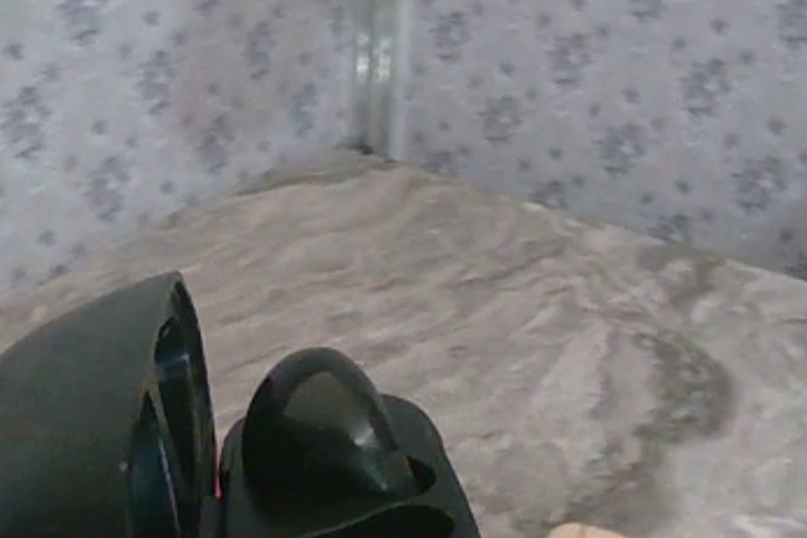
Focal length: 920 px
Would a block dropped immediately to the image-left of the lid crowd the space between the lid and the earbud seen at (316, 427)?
no
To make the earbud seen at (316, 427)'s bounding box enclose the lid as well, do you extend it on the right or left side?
left
